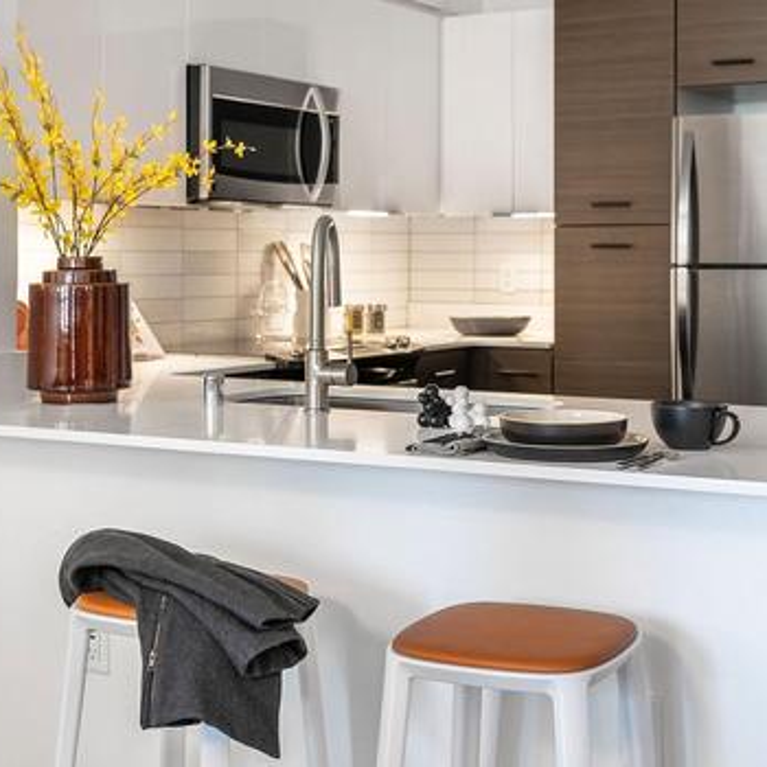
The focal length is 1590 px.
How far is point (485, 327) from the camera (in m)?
6.168
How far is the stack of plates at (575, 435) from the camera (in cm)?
260.0
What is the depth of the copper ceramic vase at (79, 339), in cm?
330.7
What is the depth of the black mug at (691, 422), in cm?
261.9
